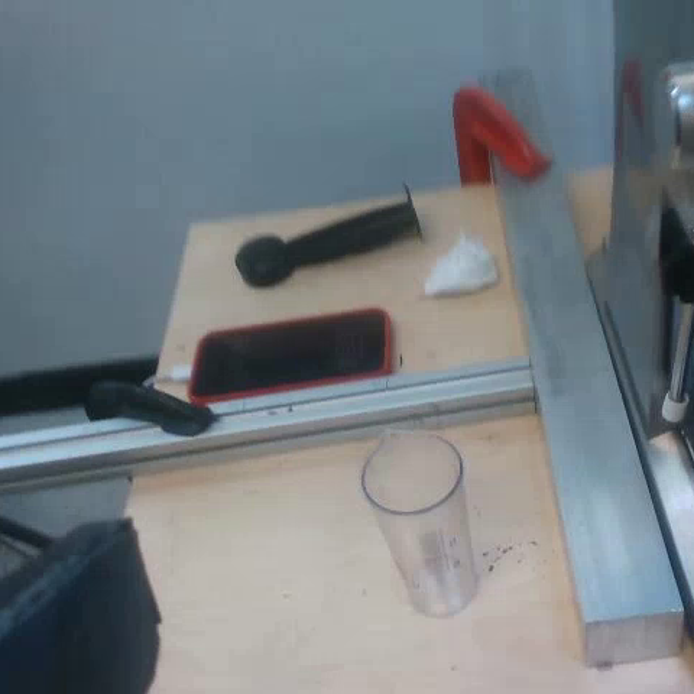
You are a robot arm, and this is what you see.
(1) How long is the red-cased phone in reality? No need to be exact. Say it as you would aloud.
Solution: fifteen centimetres
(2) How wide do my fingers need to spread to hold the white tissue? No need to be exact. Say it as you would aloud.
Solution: five centimetres
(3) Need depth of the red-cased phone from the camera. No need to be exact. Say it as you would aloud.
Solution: sixty-six centimetres
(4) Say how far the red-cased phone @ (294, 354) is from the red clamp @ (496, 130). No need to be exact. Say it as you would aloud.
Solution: twenty-six centimetres
